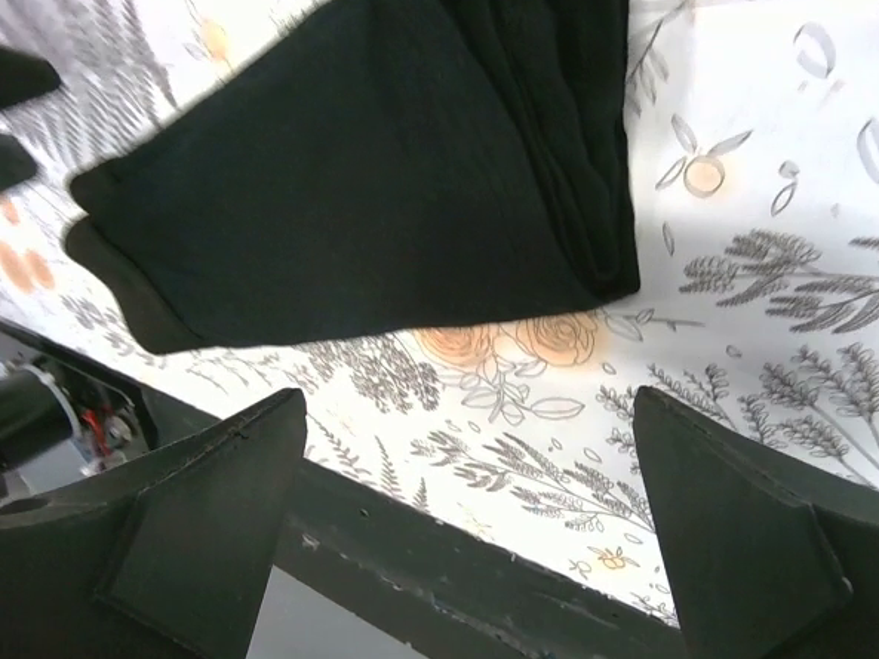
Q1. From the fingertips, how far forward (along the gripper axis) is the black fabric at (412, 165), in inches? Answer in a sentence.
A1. Projected onto the approach axis, the distance from the fingertips to the black fabric at (412, 165) comes to 2.4 inches.

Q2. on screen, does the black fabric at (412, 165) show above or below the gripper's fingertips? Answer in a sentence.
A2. In the shot, the black fabric at (412, 165) is above the gripper's fingertips.

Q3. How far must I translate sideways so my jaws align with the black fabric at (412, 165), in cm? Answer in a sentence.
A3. The left/right gap between the gripper fingers and the black fabric at (412, 165) measures 1.7 centimeters to the left.

